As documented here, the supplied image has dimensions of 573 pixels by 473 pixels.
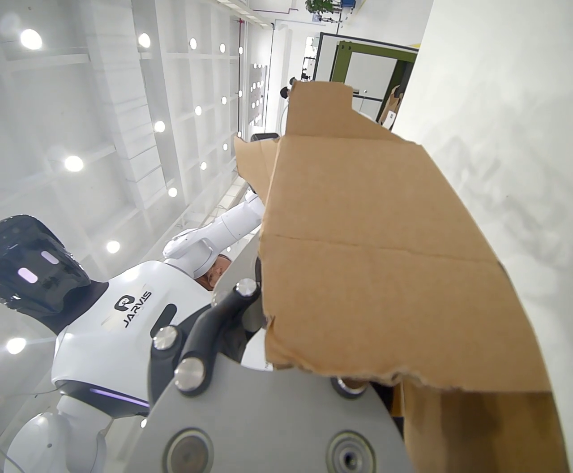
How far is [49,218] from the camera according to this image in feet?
10.574

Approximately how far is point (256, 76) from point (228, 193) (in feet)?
12.831

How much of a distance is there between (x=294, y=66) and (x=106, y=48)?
468.3 centimetres

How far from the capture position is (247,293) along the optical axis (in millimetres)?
81

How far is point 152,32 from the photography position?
3.931 meters

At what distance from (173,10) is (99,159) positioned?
3.565 metres

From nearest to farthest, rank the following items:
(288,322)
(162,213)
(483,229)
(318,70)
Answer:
(288,322) < (483,229) < (318,70) < (162,213)

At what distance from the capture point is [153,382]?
0.202 feet

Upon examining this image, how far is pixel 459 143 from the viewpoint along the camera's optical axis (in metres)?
0.303

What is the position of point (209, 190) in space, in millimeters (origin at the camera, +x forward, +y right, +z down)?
(6682, -2185, -1108)

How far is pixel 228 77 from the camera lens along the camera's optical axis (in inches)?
256.89

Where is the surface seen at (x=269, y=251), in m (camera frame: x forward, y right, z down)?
(0.074, -0.003, 0.009)

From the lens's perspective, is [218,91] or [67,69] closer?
[67,69]

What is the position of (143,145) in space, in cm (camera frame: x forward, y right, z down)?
(447.2, -289.3, -171.2)

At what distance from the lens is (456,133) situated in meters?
0.310

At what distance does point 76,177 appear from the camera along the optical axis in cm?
355.4

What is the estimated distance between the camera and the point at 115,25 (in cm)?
327.9

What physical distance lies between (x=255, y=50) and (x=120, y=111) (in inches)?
188.04

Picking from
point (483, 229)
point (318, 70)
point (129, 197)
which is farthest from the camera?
point (129, 197)

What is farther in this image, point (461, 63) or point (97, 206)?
point (97, 206)

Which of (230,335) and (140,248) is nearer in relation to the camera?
(230,335)

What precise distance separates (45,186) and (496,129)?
4.861 metres

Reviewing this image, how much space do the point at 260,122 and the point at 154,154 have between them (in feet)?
12.623
